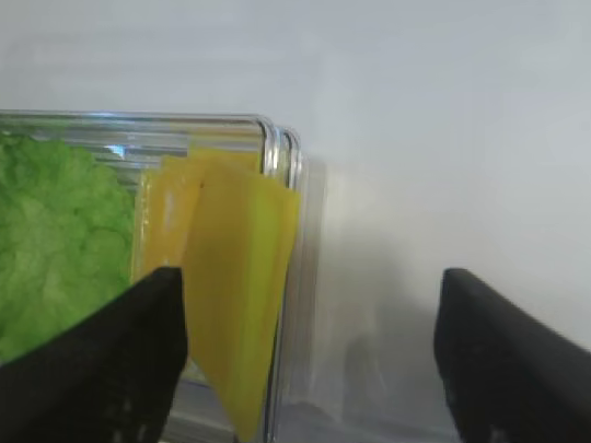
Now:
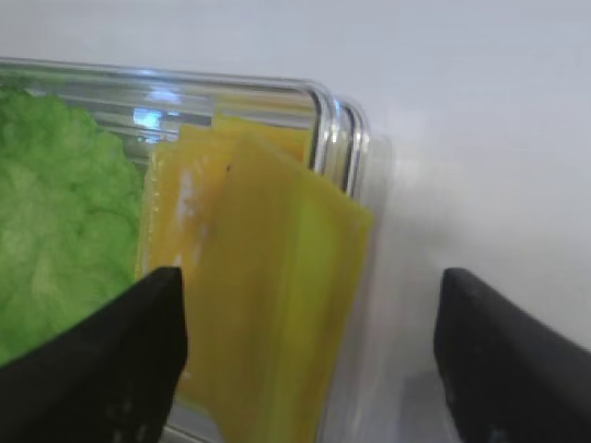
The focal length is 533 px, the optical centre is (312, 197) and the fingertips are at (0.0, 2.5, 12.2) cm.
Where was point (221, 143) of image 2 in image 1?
[195, 166]
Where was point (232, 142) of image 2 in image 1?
[203, 165]
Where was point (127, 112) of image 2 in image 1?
[118, 149]
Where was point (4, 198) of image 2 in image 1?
[17, 225]
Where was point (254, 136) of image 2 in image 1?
[220, 159]
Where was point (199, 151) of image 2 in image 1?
[178, 173]
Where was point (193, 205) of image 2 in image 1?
[175, 216]
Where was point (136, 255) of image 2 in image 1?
[130, 261]
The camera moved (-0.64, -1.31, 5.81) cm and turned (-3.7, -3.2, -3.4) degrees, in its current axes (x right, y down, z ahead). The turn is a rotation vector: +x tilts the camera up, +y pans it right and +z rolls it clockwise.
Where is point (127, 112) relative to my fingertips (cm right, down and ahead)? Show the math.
In image 1: (118, 149)
Lens distortion: small
Corrected for the turn = (118, 149) rotated by (3.7, 3.2, 3.4) degrees = (154, 105)
Disparity in x = 154 - 127 = 27 px
Pixels from centre = 154 - 312 = -158 px
Depth = (focal length × move right - pixels from centre × move ahead) / disparity = (533 × (-0.64) - (-158) × 5.81) / 27 = (-341.12 - (-917.98)) / 27 = 576.86 / 27 = 21.4 cm
Right of the camera = (x - centre x) × depth / focal length = (127 - 312) × 21.4 / 533 = -7.4 cm
Down from the camera = (y - centre y) × depth / focal length = (112 - 197) × 21.4 / 533 = -3.4 cm
From the fingertips = (right, down, depth) - fingertips = (-7.4, -3.4, 21.4) - (0.0, 2.5, 12.2) = (-7.4, -5.9, 9.2) cm
Between the fingers? no
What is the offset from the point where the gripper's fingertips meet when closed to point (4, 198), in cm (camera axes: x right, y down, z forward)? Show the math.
In image 1: (17, 225)
Lens distortion: small
Corrected for the turn = (17, 225) rotated by (3.7, 3.2, 3.4) degrees = (55, 174)
Disparity in x = 55 - 4 = 51 px
Pixels from centre = 55 - 312 = -257 px
Depth = (focal length × move right - pixels from centre × move ahead) / disparity = (533 × (-0.64) - (-257) × 5.81) / 51 = (-341.12 - (-1493.17)) / 51 = 1152.05 / 51 = 22.6 cm
Right of the camera ≈ -12.9 cm
Down from the camera ≈ 0.0 cm
From the fingertips = (right, down, depth) - fingertips = (-12.9, 0.0, 22.6) - (0.0, 2.5, 12.2) = (-12.9, -2.5, 10.4) cm
Between the fingers? no
